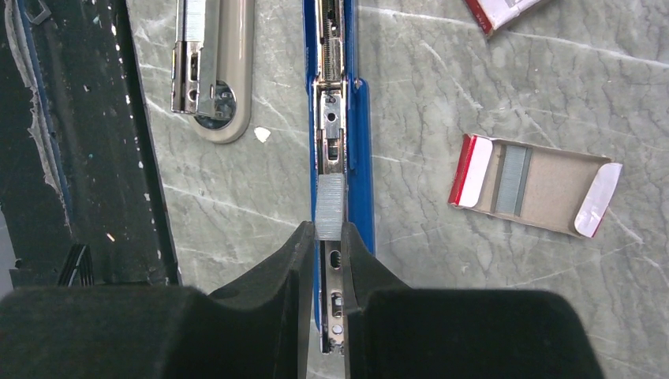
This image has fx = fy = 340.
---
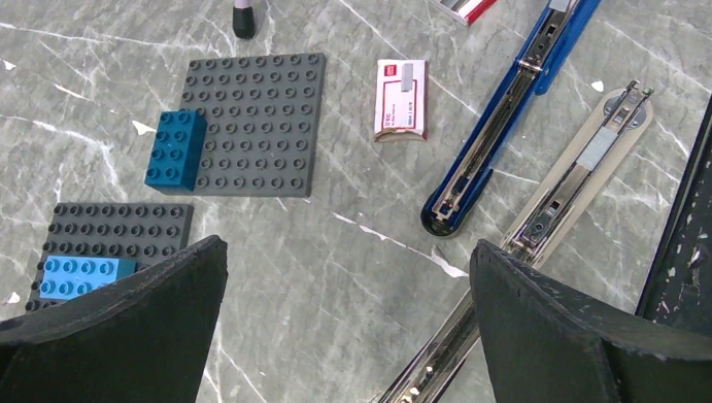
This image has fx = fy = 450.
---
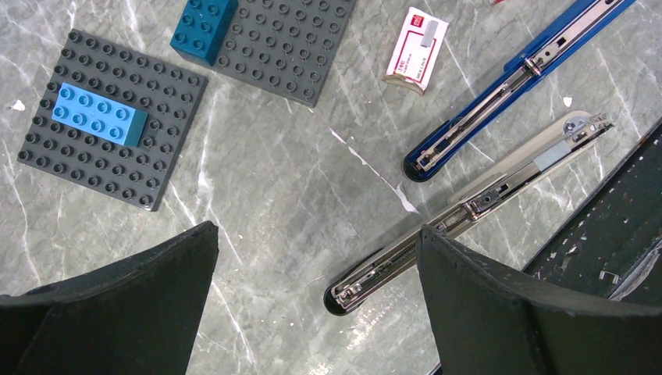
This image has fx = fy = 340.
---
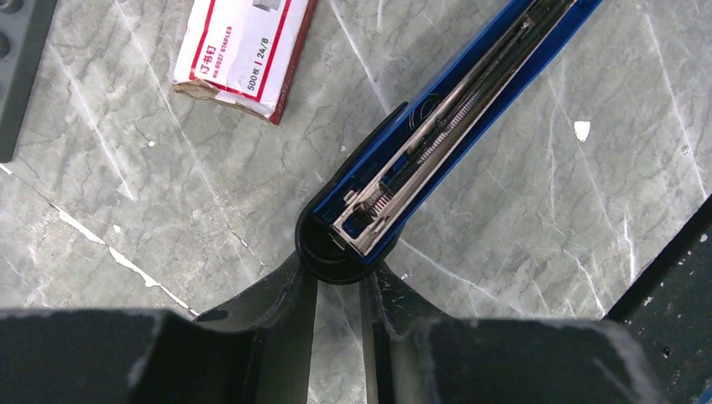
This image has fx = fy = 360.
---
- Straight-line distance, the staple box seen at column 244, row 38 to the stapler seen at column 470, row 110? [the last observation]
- 8.5 cm
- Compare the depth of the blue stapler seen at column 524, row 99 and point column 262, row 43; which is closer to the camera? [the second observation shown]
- the blue stapler seen at column 524, row 99
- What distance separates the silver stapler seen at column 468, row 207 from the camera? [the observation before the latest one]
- 27.8 cm
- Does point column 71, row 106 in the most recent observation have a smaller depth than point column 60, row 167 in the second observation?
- yes
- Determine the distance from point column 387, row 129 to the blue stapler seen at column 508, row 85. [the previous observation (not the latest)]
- 10.7 cm
